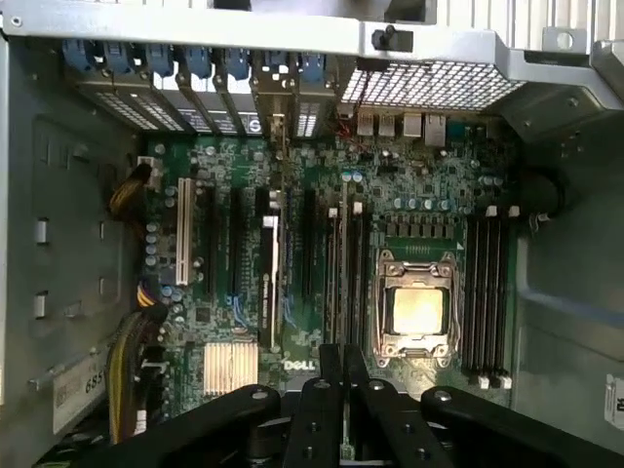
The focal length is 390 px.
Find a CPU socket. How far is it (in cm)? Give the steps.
Location: (416, 299)
Opposite edges: (416, 262), (416, 356)
Size in the image = 356 - 262 = 94 px
Physical size ≈ 8.1 cm
Distance = focal length × physical size / size in the image = 390 × 8.1 / 94 = 33.6 cm
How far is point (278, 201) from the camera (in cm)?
25.6
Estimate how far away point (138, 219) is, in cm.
31.0
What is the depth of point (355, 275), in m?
0.328
